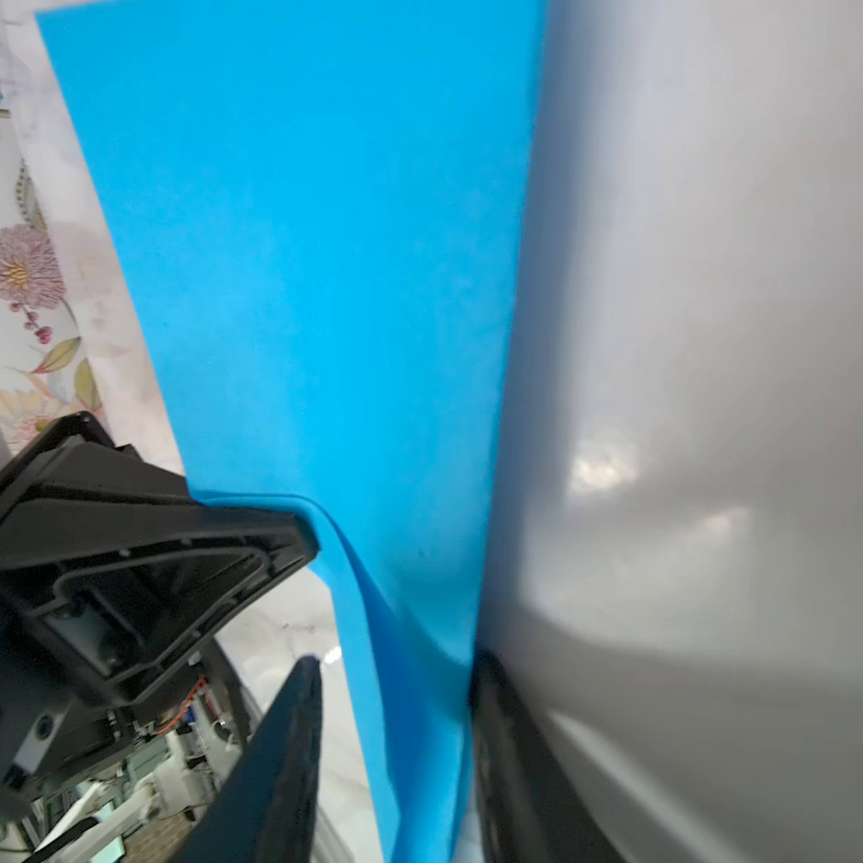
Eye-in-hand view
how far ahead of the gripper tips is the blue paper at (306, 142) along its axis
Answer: 13 mm.
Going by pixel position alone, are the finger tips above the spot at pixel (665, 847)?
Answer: Yes.
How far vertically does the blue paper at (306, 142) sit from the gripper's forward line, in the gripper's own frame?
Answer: Up: 88 mm.
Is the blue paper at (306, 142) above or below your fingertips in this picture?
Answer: Above.
